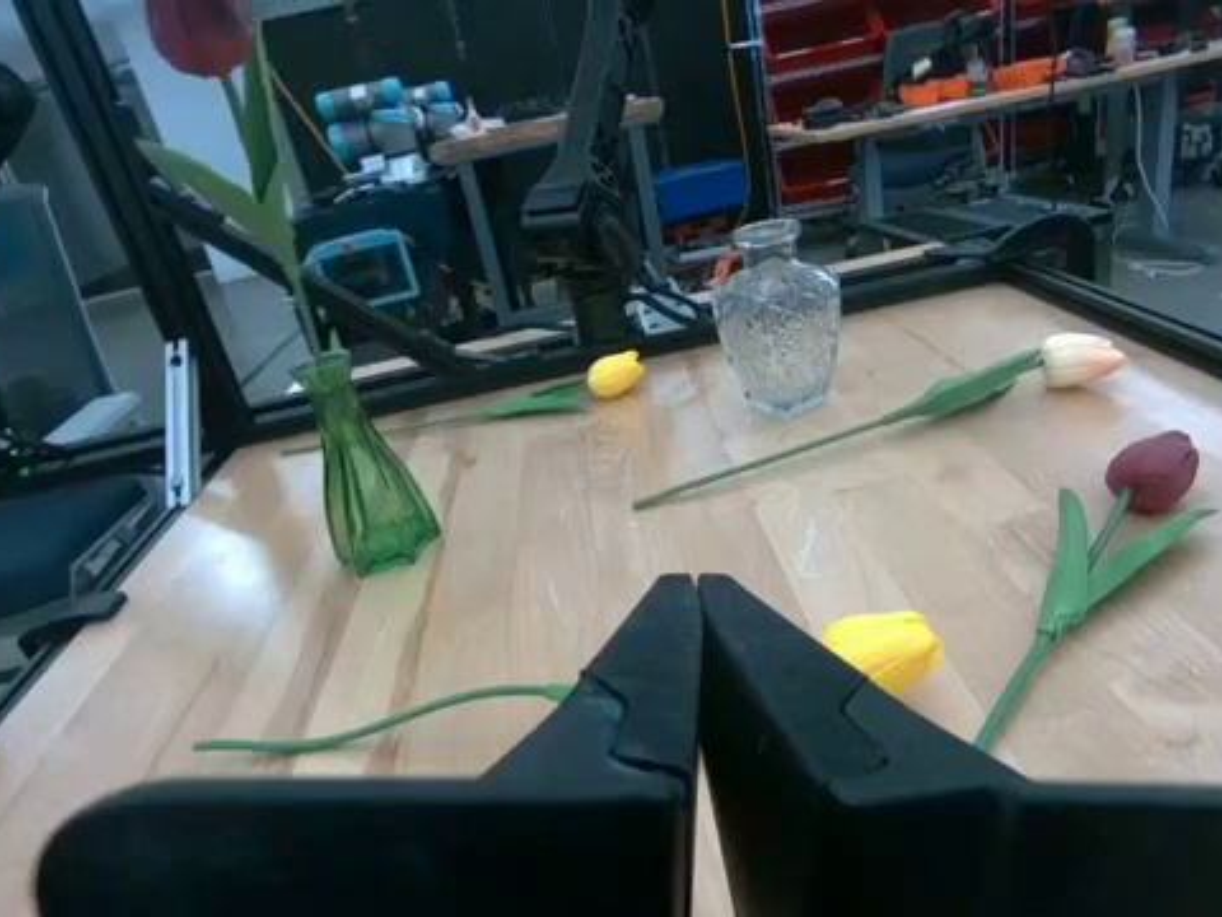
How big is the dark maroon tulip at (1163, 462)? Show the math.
Physical size ≈ 4.0 cm
Opposite edges: (1132, 494), (1188, 438)
Size in pixels = √((1188 − 1132)² + (494 − 438)²) = 79 px
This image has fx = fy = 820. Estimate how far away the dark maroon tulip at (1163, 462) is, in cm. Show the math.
Depth = focal length × physical size ÷ size in pixels = 820 × 4.0 ÷ 79 = 41.5 cm
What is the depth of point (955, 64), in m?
3.220
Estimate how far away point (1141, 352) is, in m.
0.555
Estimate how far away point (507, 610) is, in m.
0.433
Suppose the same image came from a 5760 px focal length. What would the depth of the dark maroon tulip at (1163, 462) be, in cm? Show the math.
Depth = focal length × physical size ÷ size in pixels = 5760 × 4.0 ÷ 79 = 291.6 cm
